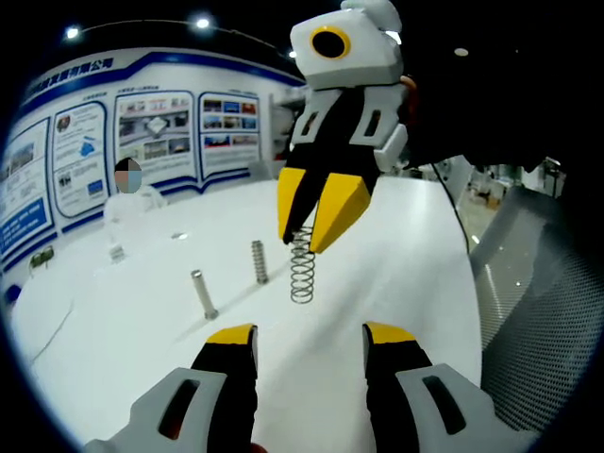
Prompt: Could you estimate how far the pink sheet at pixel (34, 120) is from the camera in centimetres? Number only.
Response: Not in this picture

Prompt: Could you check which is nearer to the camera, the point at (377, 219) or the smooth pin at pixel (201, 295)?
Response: smooth pin at pixel (201, 295)

